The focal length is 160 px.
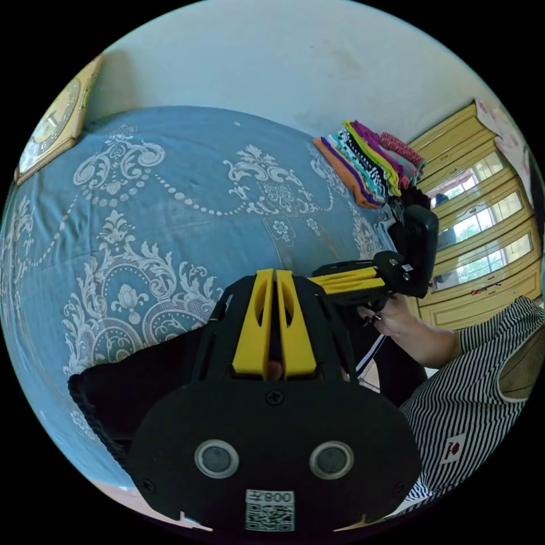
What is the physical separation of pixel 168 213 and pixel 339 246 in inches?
28.90

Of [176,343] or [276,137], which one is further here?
[276,137]

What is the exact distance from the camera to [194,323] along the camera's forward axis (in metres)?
0.358

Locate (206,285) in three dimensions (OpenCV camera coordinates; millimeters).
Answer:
(-180, 20, 400)

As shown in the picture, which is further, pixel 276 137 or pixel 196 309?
pixel 276 137

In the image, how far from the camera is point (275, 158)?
0.716 meters

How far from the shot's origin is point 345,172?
100.1 cm

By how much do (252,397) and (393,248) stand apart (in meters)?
1.360

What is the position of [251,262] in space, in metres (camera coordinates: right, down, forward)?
(-0.071, -0.047, 0.483)

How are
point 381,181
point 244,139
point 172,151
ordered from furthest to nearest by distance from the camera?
1. point 381,181
2. point 244,139
3. point 172,151

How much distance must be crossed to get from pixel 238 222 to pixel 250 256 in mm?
125

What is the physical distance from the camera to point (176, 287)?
14.14 inches

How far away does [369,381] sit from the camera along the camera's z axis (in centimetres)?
196.0

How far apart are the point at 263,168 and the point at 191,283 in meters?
0.610

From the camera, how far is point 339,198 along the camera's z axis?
0.916 m

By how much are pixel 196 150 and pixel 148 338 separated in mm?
703

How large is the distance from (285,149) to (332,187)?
0.399 metres

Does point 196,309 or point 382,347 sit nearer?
point 196,309

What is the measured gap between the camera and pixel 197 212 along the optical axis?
43.8 cm

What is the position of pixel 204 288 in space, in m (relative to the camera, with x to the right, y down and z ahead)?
(-0.185, 0.029, 0.395)

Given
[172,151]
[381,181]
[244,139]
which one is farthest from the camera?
[381,181]

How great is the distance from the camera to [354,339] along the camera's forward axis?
54.8cm

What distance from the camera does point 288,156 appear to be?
2.579 feet
